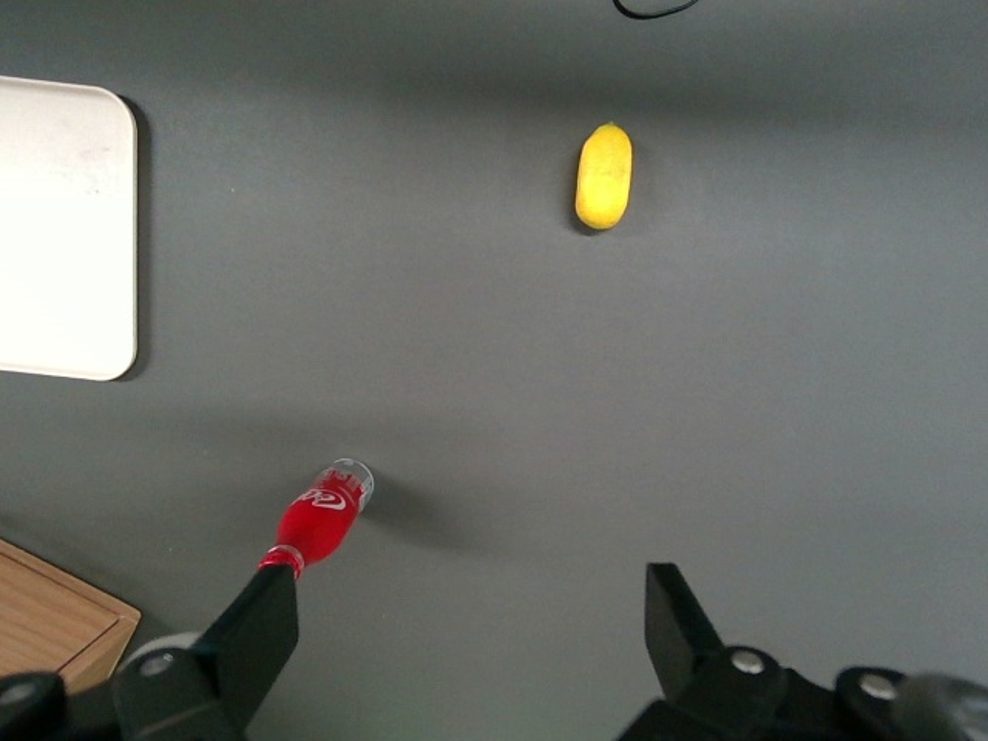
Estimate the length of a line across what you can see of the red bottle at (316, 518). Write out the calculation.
True span ≈ 4.9 cm
Edge pixels: (293, 503), (343, 536)
Span in the image = √((343 - 293)² + (536 - 503)²) = 60 px
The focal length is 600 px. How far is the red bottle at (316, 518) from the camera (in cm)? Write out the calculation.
Distance from the camera = focal length × true span / span in the image = 600 × 4.9 / 60 = 49.0 cm
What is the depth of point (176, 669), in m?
0.100
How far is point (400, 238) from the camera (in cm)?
56.0
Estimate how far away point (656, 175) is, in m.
0.551
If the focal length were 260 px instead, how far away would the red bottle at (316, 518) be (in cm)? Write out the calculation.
Distance from the camera = focal length × true span / span in the image = 260 × 4.9 / 60 = 21.2 cm
